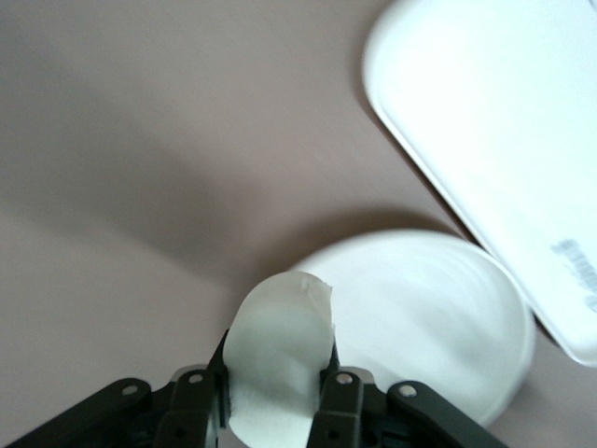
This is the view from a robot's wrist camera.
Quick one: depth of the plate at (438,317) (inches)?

Roughly 10.1 in.

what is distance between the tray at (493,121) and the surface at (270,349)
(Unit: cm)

About 18.0 cm apart.

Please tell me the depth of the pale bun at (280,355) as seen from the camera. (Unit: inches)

Depth: 4.9 in.

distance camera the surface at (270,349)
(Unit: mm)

That's 125 mm.

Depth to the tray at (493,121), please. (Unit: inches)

Looks like 8.2 in.

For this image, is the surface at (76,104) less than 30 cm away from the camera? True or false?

True.

